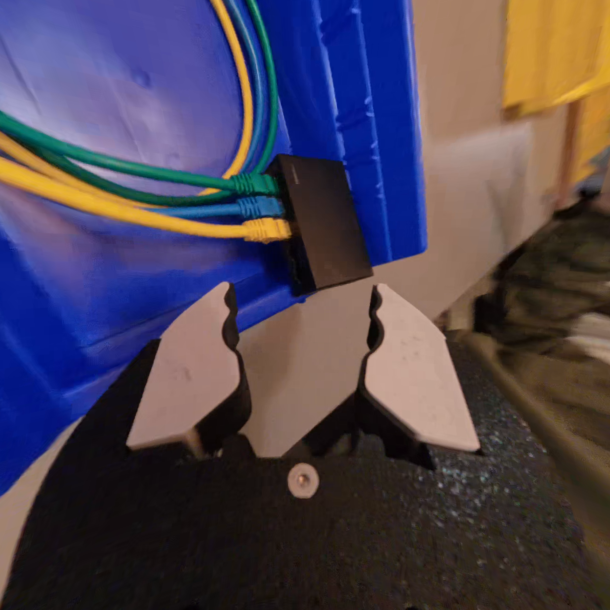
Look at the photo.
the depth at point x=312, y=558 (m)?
0.040 metres.
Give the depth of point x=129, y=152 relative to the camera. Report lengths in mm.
152 millimetres.
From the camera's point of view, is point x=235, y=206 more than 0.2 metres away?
Nope.
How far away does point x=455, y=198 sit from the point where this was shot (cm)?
36.7 centimetres.
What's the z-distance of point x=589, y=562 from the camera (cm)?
22.6 centimetres.
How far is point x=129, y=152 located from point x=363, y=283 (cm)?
22.8 centimetres.
